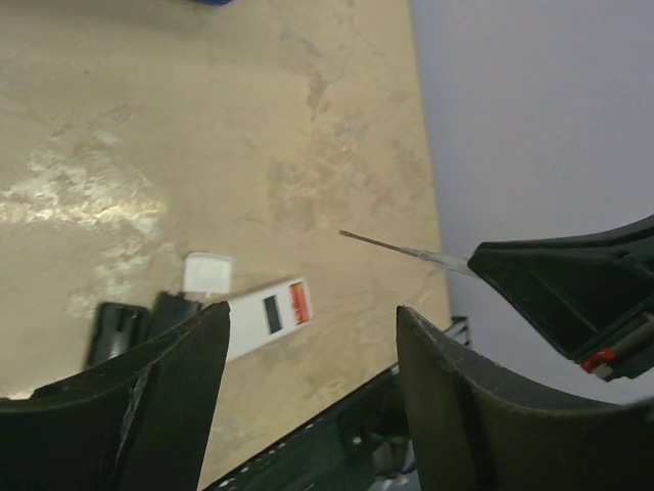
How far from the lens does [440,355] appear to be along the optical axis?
3.78 inches

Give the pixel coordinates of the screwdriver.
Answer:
(408, 251)

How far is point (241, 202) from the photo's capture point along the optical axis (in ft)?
1.333

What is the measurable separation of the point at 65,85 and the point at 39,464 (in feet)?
1.067

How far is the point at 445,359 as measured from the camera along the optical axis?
0.093 metres

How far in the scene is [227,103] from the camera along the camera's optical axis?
0.402m

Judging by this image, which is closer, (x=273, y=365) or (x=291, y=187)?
(x=273, y=365)

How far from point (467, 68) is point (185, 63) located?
0.517 m

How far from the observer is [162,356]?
3.69 inches

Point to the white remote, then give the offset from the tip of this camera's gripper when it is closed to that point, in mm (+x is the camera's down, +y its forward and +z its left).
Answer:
(266,317), offset (44, 249, 59)

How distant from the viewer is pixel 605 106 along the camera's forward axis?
57.8 centimetres

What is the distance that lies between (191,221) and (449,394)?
323mm

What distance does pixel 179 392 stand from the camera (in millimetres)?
98

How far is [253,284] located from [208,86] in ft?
0.659

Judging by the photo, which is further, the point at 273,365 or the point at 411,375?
the point at 273,365

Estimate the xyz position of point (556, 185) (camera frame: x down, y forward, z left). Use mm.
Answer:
(-101, 635, -358)

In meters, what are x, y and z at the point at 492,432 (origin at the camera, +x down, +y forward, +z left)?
(0.029, 0.063, -0.025)

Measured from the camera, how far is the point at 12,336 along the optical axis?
0.852 feet

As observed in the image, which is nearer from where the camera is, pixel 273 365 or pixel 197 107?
pixel 197 107
